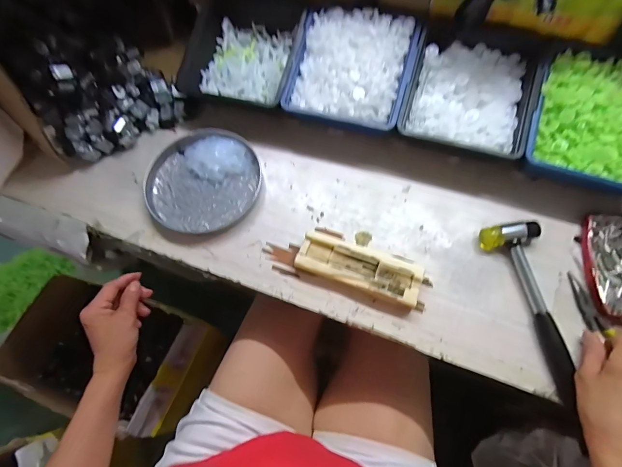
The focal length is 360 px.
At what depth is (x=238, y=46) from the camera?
0.520 metres

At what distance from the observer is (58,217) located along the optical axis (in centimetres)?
46.5

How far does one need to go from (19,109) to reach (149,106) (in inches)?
5.73

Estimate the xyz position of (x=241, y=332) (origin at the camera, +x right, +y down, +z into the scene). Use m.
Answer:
(-0.097, 0.138, 0.503)

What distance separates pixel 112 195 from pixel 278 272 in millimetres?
249

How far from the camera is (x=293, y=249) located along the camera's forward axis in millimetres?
431

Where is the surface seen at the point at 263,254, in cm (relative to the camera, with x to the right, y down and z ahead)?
(-5.6, 2.5, 43.1)

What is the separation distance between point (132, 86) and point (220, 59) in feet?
0.425

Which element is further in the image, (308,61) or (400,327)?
(308,61)

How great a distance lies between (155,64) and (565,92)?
56.6 centimetres

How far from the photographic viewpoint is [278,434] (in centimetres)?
43.0

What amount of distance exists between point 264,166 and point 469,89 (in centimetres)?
27.4

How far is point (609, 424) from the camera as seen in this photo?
0.302 meters

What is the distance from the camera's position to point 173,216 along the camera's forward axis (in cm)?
45.7

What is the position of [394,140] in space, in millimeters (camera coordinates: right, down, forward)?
(110, -122, 472)

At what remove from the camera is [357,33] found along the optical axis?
0.455 m

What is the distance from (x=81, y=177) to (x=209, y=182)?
0.178 metres

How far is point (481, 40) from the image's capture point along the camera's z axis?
45.1 cm

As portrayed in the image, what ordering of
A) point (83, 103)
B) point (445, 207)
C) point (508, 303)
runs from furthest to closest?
point (83, 103) > point (445, 207) > point (508, 303)

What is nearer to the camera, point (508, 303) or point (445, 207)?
point (508, 303)

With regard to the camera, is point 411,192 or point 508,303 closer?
point 508,303

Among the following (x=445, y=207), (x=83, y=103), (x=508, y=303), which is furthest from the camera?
(x=83, y=103)

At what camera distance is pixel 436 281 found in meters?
0.409
